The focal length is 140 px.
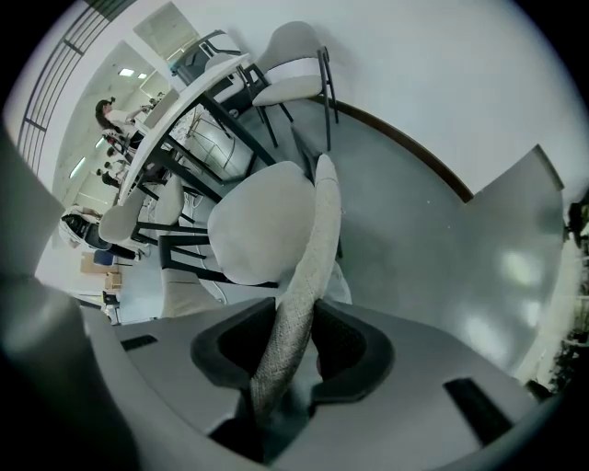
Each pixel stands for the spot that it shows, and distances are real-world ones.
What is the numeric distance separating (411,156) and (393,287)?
2.806 ft

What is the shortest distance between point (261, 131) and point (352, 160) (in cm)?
94.1

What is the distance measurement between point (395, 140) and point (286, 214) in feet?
3.338

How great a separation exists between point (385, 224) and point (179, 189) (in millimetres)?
1193

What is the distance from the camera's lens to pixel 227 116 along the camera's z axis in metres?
0.466

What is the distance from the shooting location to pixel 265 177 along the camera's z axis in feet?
1.429

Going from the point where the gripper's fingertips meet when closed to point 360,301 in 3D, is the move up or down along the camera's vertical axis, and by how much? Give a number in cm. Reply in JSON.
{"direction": "down", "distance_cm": 31.0}

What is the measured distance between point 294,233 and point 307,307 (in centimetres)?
30.3

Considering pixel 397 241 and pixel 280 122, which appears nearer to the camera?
pixel 397 241

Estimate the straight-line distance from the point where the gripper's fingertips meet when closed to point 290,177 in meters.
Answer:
0.382

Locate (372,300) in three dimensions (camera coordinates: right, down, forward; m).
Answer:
(0.405, 0.356, 0.638)

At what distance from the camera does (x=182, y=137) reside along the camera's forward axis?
2.753 ft

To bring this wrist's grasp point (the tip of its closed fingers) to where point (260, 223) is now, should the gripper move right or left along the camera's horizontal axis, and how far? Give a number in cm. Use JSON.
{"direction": "left", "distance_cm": 9.8}

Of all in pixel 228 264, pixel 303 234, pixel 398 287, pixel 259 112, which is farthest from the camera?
pixel 259 112

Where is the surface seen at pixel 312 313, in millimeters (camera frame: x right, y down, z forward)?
(12, 55, 87)

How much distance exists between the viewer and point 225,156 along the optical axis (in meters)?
1.239

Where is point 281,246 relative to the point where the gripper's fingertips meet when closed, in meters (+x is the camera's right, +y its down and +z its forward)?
(-0.034, -0.013, 0.285)

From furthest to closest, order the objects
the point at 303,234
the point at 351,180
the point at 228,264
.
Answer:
the point at 351,180, the point at 228,264, the point at 303,234

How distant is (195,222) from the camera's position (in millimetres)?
1169

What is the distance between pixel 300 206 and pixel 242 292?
76.7cm

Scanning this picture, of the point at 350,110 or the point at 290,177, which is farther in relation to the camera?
the point at 350,110

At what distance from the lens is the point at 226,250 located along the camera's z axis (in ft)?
1.457

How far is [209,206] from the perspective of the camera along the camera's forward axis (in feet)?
3.758

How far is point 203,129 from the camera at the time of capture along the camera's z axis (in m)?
1.645

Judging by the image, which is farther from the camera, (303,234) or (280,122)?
(280,122)

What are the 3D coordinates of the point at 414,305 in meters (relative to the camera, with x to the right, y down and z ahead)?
(0.635, 0.390, 0.555)

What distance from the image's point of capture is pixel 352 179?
2.643ft
